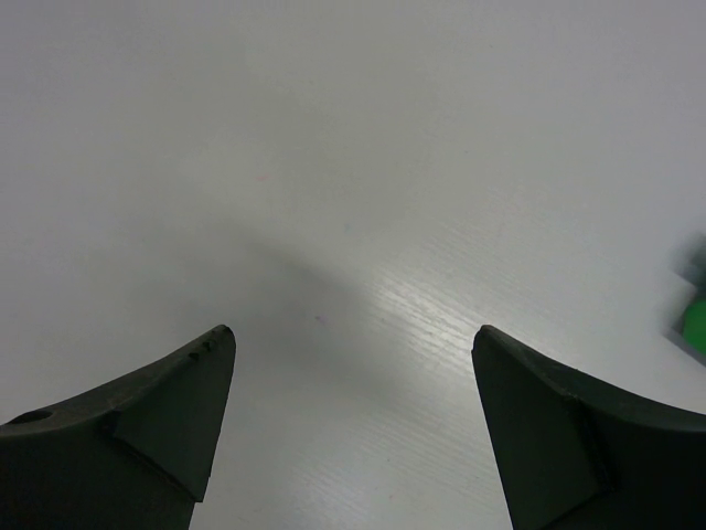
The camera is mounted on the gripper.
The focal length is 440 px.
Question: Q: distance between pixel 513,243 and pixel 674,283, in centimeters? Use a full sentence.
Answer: A straight line from pixel 513,243 to pixel 674,283 would be 12cm long.

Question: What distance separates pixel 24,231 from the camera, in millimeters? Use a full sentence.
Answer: From where the picture was taken, pixel 24,231 is about 302mm away.

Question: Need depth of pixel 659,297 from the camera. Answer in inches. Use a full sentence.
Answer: Pixel 659,297 has a depth from the camera of 12in.

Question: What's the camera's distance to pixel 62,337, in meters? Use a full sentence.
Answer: The distance between the lens and pixel 62,337 is 0.30m.

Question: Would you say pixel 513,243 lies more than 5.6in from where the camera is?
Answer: Yes.

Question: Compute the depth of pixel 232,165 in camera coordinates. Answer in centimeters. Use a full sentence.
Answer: Pixel 232,165 lies at roughly 31cm from the camera.

